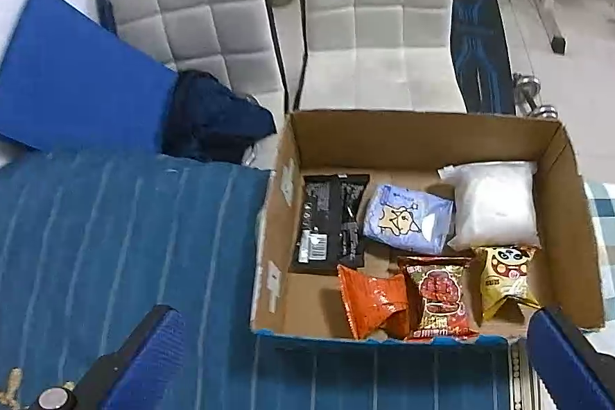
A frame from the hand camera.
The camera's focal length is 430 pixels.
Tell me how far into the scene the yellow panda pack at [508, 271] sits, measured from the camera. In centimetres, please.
Roughly 43.6 centimetres.
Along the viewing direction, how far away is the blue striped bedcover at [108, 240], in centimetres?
Estimated at 49.9 centimetres.
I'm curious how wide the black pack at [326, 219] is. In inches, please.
Close to 2.8 inches.
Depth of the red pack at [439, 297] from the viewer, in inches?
Looks like 17.3 inches.
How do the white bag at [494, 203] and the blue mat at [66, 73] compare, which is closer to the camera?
Looks like the white bag.
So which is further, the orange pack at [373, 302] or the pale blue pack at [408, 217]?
It's the pale blue pack.
